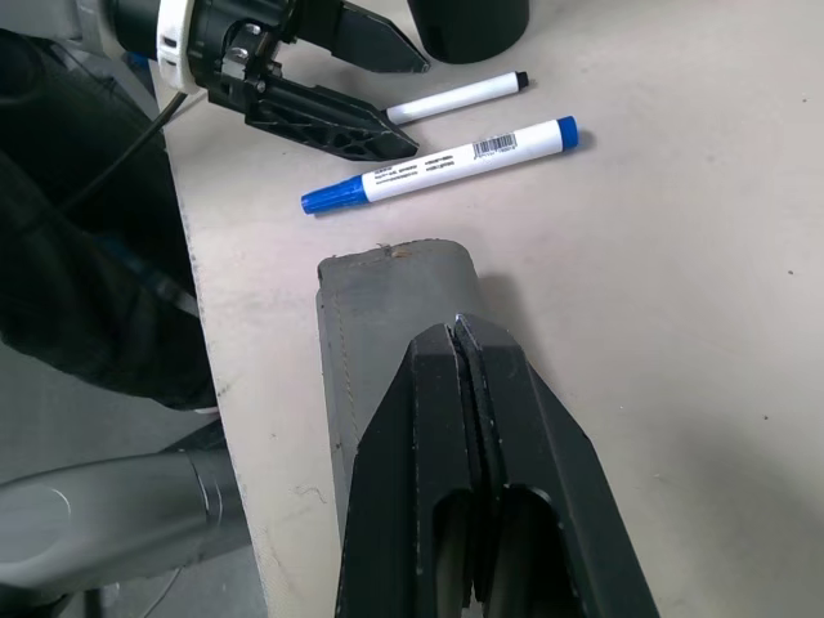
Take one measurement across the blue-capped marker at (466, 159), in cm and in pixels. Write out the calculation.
Actual span ~ 12.2 cm
Endpoints: (303, 204), (577, 130)
Span in the image = sqrt((577 - 303)**2 + (204 - 130)**2) = 284 px
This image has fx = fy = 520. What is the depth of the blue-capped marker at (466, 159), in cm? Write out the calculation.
Depth = focal length * actual span / span in the image = 520 * 12.2 / 284 = 22.3 cm
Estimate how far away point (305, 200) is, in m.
0.233
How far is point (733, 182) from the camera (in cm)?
19.1
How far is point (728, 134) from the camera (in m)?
0.202
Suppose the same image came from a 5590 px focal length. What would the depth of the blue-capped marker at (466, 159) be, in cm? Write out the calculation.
Depth = focal length * actual span / span in the image = 5590 * 12.2 / 284 = 240.1 cm
